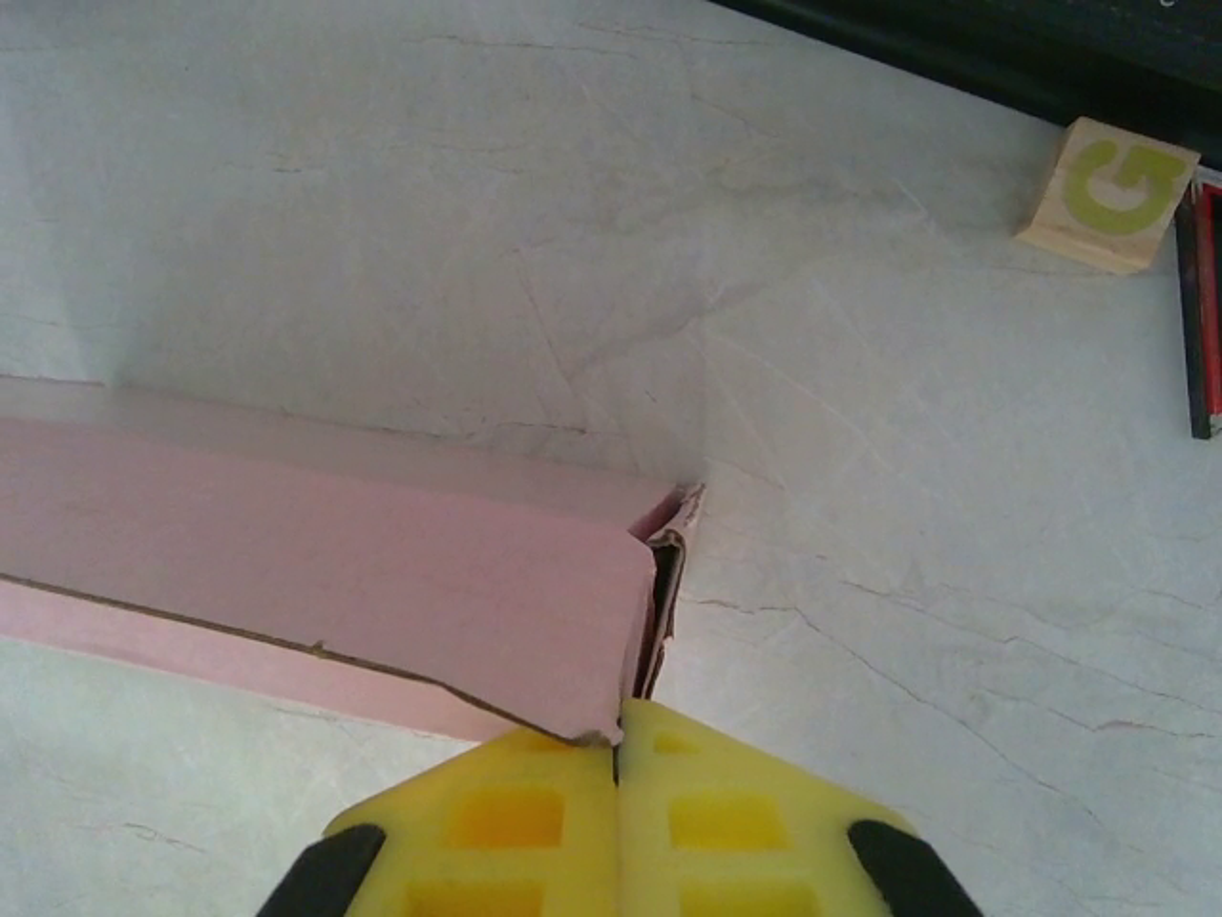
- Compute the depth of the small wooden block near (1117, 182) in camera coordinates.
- Approximately 7.3 inches
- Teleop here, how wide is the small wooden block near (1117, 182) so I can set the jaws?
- Approximately 1.2 inches
